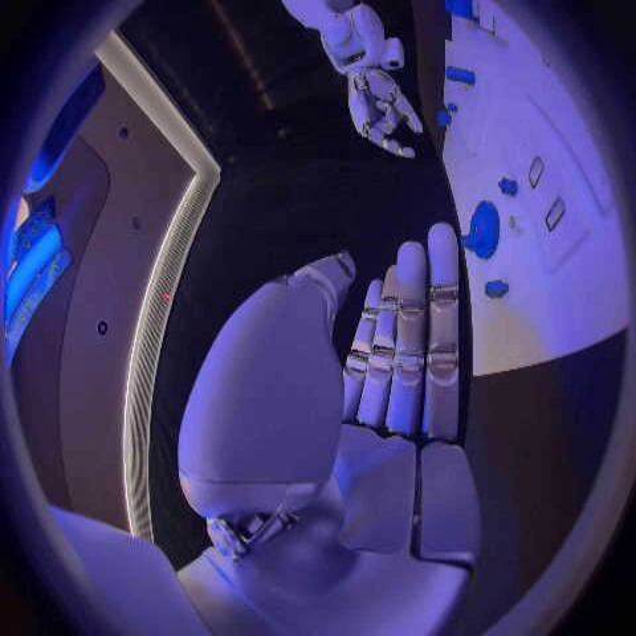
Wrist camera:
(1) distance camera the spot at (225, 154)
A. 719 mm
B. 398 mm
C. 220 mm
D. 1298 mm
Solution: D. 1298 mm
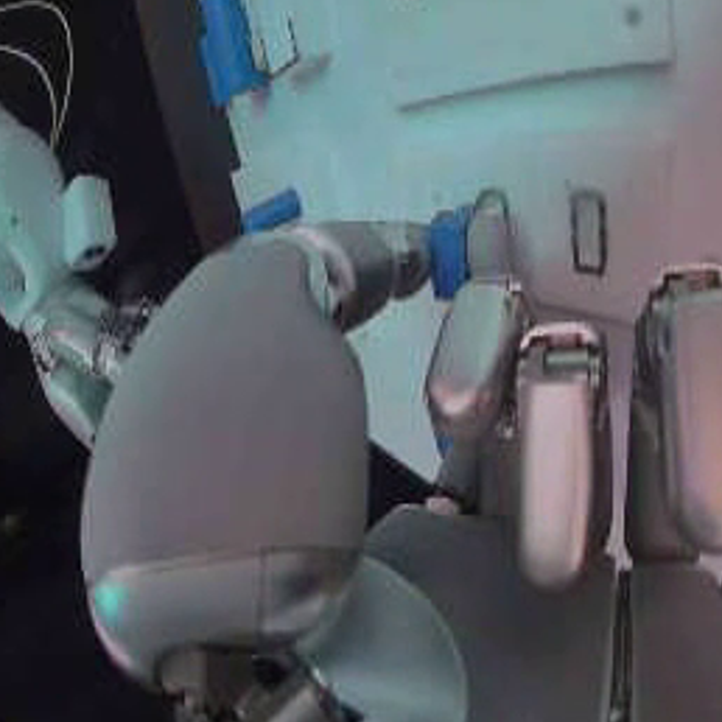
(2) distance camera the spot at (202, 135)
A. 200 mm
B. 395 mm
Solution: B. 395 mm
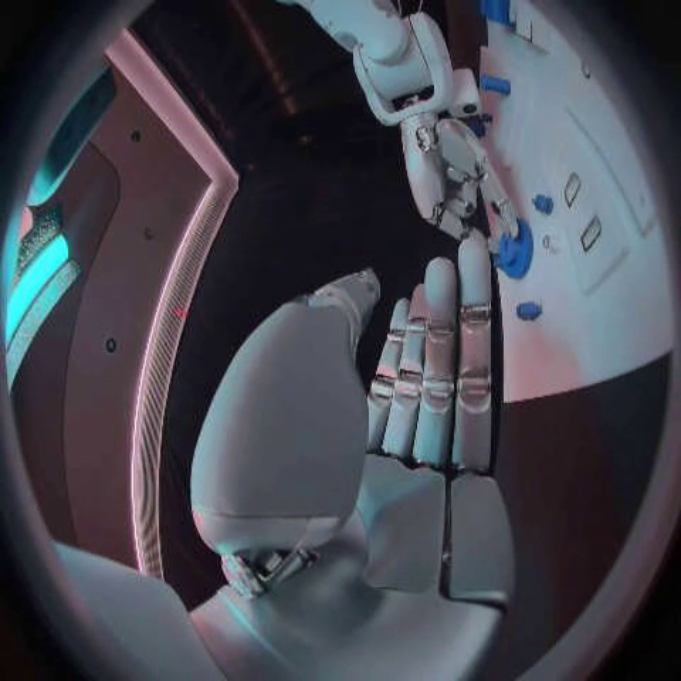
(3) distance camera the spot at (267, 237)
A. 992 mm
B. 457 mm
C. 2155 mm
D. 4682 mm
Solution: A. 992 mm
